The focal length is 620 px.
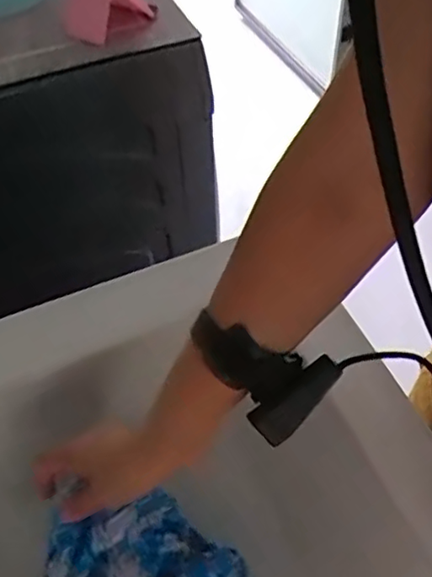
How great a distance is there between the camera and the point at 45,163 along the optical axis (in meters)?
0.848

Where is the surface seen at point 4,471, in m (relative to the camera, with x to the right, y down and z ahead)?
(-0.184, 0.160, 0.544)

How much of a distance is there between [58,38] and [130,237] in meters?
0.304

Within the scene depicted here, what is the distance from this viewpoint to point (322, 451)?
62.9cm

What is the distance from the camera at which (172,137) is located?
2.890ft

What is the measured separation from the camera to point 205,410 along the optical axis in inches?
17.10

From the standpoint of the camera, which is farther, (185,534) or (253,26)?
(253,26)

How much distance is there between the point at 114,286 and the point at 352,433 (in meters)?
0.286

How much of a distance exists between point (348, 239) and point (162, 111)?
0.532m

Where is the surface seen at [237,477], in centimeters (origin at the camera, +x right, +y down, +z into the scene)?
(2.2, 19.1, 62.0)

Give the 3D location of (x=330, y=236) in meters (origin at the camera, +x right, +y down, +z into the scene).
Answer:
(0.068, -0.031, 0.368)

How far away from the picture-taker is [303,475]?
621 mm

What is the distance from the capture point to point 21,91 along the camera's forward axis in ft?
2.476

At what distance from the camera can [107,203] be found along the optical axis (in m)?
0.926

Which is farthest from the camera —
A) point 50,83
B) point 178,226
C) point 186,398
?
point 178,226

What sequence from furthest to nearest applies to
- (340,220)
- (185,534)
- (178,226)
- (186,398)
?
(178,226) → (185,534) → (186,398) → (340,220)

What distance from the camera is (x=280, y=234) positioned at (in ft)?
1.190

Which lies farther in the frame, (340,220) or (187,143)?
(187,143)

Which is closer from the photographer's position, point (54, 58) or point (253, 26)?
point (54, 58)

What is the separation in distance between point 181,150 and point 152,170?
2.06 inches

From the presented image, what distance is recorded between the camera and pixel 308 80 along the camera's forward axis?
8.346 ft

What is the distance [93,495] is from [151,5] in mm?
651

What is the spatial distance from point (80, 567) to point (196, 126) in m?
0.591
